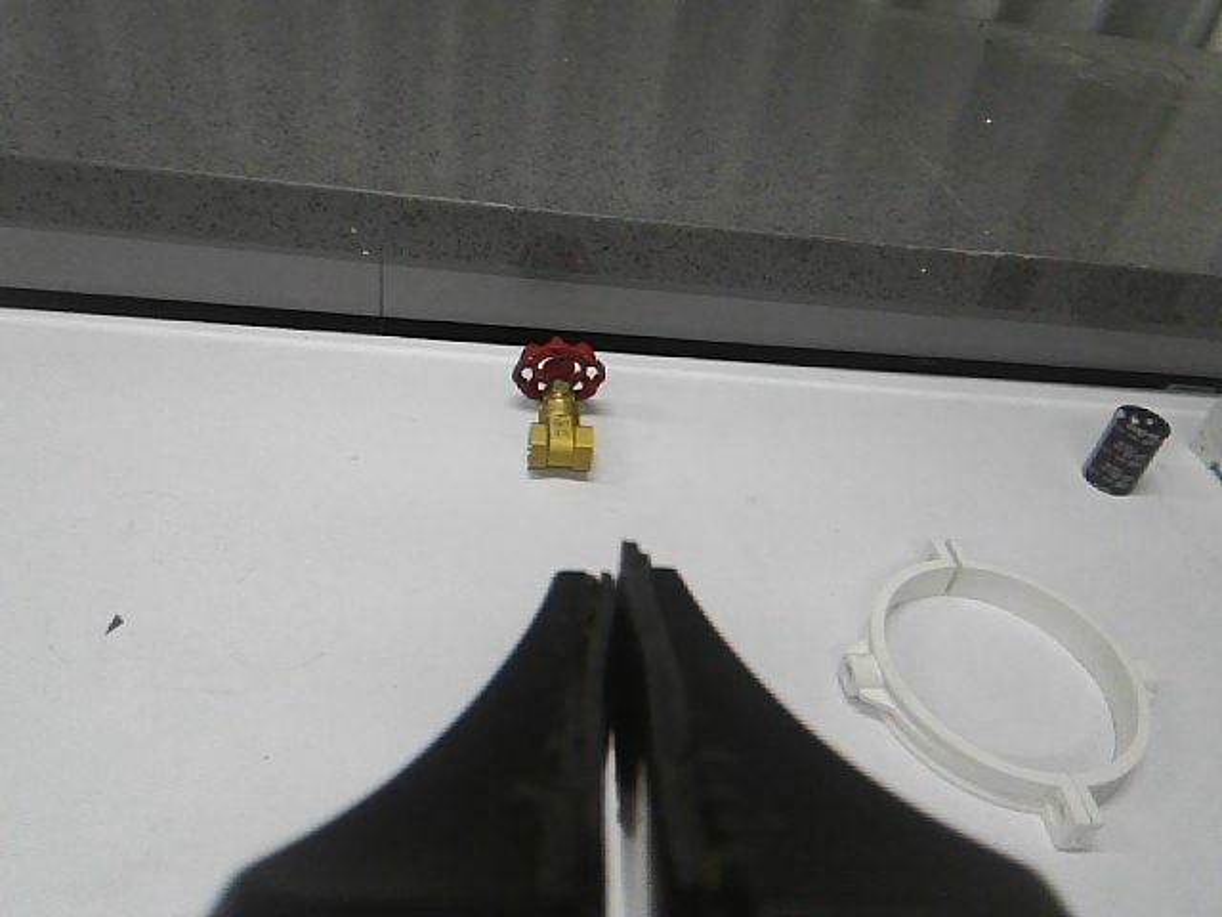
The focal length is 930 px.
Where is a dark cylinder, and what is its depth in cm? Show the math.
Position in the image: (1135, 434)
Opposite edges: (1099, 487), (1150, 411)
Size in the image = sqrt((1150 - 1099)**2 + (487 - 411)**2) = 92 px
True size ~ 5.1 cm
Distance = focal length * true size / size in the image = 930 * 5.1 / 92 = 51.6 cm
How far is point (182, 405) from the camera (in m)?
0.506
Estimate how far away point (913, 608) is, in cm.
45.7
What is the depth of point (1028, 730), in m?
0.407
